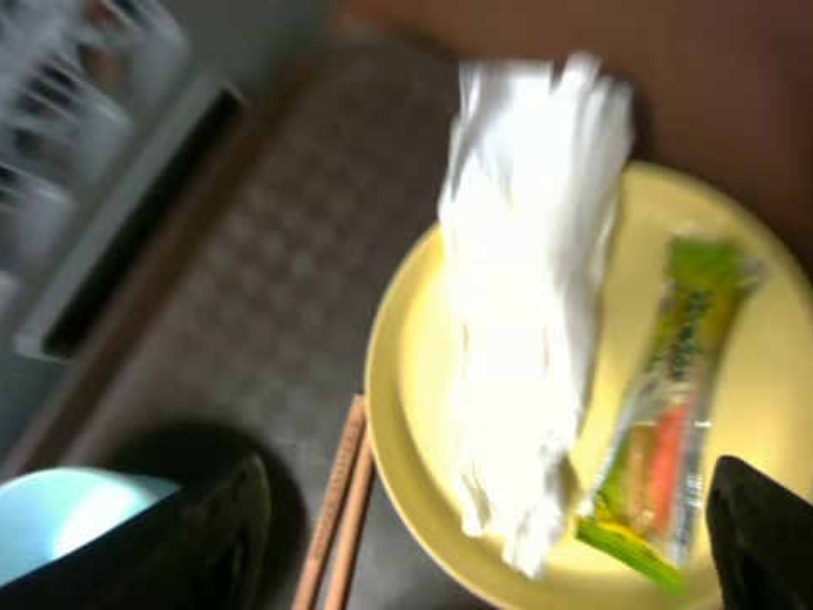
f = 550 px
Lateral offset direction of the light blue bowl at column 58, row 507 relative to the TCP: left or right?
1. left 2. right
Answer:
1
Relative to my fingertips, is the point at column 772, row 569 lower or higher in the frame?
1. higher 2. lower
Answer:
2
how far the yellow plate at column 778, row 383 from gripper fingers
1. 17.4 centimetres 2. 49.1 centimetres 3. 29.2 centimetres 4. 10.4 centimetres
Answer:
1
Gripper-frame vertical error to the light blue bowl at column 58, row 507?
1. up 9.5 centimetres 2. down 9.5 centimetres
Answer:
2
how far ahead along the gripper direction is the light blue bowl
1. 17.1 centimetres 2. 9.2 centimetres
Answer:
2
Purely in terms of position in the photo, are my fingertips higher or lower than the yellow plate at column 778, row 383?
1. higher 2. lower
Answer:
2
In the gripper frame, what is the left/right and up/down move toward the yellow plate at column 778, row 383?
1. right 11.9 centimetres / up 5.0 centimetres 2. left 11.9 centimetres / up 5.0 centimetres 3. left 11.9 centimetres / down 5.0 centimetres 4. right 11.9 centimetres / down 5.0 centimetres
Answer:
4
